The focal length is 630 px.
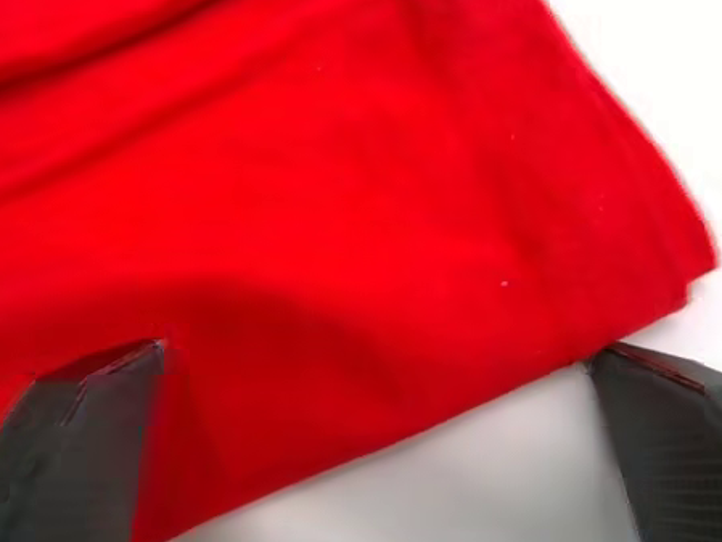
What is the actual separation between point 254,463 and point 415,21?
0.250 feet

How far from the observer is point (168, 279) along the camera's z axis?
101mm

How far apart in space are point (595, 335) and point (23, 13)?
122 millimetres

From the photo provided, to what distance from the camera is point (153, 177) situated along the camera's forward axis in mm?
114

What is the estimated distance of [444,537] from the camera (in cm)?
9.6

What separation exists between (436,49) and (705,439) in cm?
7.0

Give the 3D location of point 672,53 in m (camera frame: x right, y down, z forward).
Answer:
(0.051, -0.035, 0.104)

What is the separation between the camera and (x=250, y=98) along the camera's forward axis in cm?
11.4

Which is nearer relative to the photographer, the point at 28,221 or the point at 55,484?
the point at 55,484

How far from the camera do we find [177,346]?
0.100 meters

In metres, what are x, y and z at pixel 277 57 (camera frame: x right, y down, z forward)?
(-0.015, -0.038, 0.114)

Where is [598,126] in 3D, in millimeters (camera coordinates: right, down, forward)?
(38, -23, 101)

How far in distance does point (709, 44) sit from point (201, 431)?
10.3 centimetres

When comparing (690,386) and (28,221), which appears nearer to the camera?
(690,386)

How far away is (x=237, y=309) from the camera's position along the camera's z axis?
0.098 m

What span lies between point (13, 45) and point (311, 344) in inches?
3.42

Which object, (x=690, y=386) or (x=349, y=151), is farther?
(x=349, y=151)

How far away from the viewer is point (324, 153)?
10.8 cm

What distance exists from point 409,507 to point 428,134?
59mm

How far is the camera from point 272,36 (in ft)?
0.376

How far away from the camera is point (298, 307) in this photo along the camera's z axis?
0.096 m
